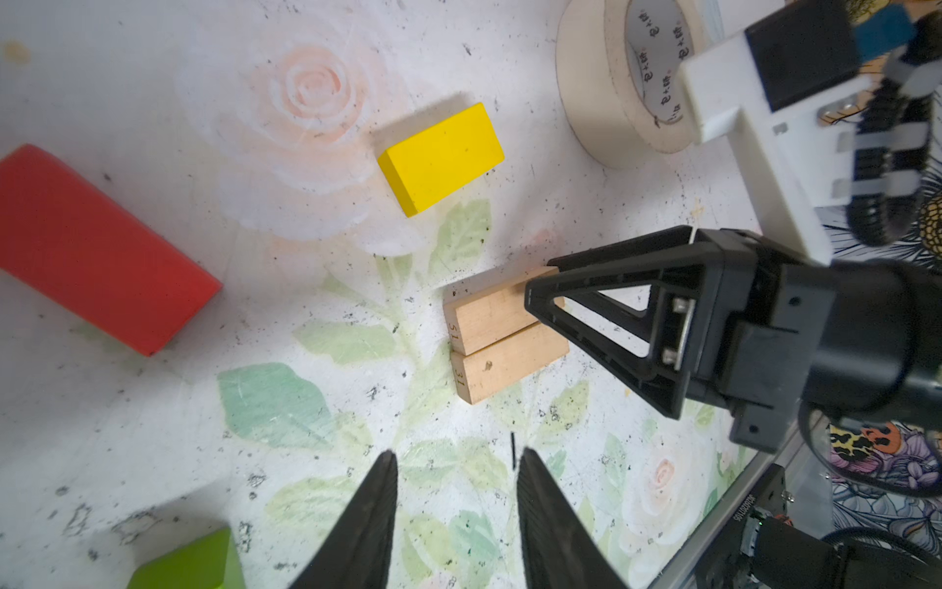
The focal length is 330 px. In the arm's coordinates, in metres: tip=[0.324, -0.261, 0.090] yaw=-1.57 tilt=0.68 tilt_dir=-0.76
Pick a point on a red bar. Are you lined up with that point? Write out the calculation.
Red bar: at (76, 246)
Where the gripper would land if lowered vertically: (378, 396)
Gap right in the image ≈ -0.097 m
Gap up in the image ≈ 0.062 m
Image right, in the arm's axes = (cos(yaw), sin(yaw)) = (cos(-1.57), sin(-1.57)) = (0.001, -1.000)
Image up, in the arm's axes = (-sin(yaw), cos(yaw)) = (1.000, 0.001)
Move = gap right × image right + gap up × image up = -0.097 × (0.001, -1.000) + 0.062 × (1.000, 0.001) = (0.062, 0.097) m
New position = tip + move = (0.324, -0.261) + (0.062, 0.097) = (0.386, -0.164) m
Length of the move = √(0.062² + 0.097²) = 0.115 m
Lined up (within 0.02 m)? 0.115 ≥ 0.02, so no
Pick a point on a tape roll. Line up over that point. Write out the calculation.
Tape roll: at (623, 41)
Where the gripper would land if lowered vertically: (378, 396)
Gap right in the image ≈ 0.133 m
Gap up in the image ≈ 0.183 m
Image right, in the arm's axes = (cos(yaw), sin(yaw)) = (cos(-1.57), sin(-1.57)) = (0.001, -1.000)
Image up, in the arm's axes = (-sin(yaw), cos(yaw)) = (1.000, 0.001)
Move = gap right × image right + gap up × image up = 0.133 × (0.001, -1.000) + 0.183 × (1.000, 0.001) = (0.183, -0.133) m
New position = tip + move = (0.324, -0.261) + (0.183, -0.133) = (0.507, -0.394) m
Length of the move = √(0.183² + (-0.133)²) = 0.226 m
Lined up before the move (within 0.02 m)? 0.226 ≥ 0.02, so no
